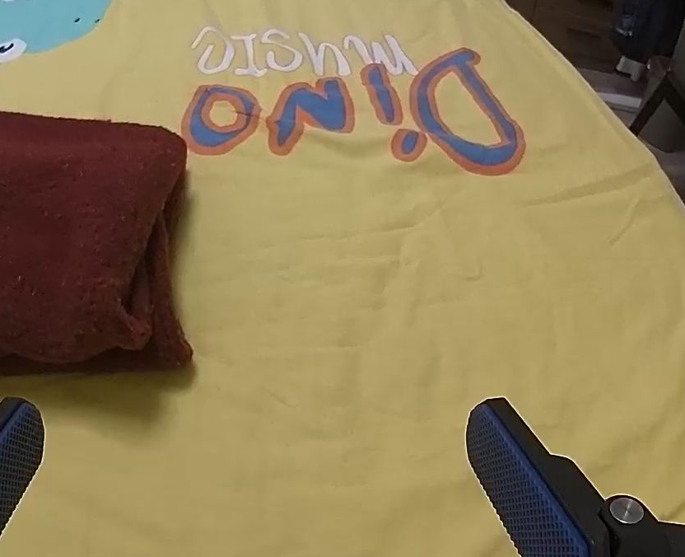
From this vantage point, how far off is the spot at (297, 375)? Round it. Tell me briefly.
Estimated at 13 inches.
How far from the camera would you say the spot at (393, 25) is? Round it. Answer in a sentence.
It's 26 inches away.
Distance from camera to the spot at (682, 287) minus distance to the spot at (12, 547): what is it? Round it. Tell me briefly.
Something like 8 inches.
Which one is less deep in the scene, the spot at (303, 86) or the spot at (74, 227)? Answer in a sentence.
That's the spot at (74, 227).
I'd like the distance from the camera to the spot at (225, 297). Round it. Answer in a sentence.
The camera is 14 inches from the spot at (225, 297).
Estimate, in the real 3D scene, the distance from the spot at (12, 547) to the spot at (297, 375). Round it. Answer in a sentence.
It's about 9 inches.
